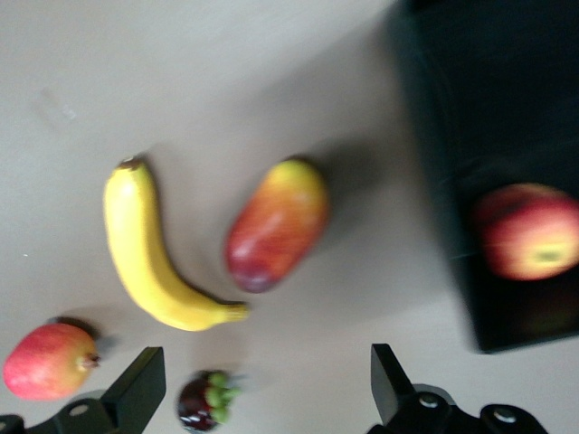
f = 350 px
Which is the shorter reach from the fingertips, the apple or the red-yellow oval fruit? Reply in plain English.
The closer one is the red-yellow oval fruit.
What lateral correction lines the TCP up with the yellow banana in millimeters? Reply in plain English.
Around 116 mm left.
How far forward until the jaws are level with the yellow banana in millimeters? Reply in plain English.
It's 148 mm.
